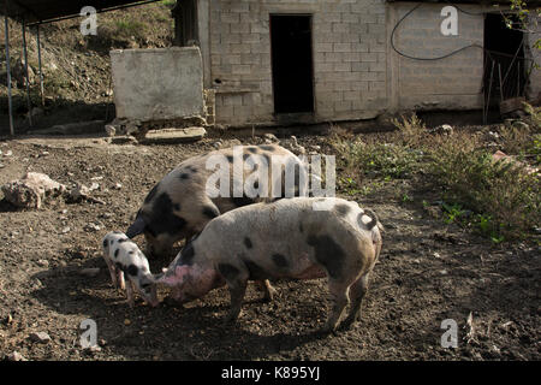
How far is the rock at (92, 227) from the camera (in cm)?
551.6
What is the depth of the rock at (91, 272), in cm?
459.4
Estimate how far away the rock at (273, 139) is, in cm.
980.1
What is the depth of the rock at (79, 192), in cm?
619.9
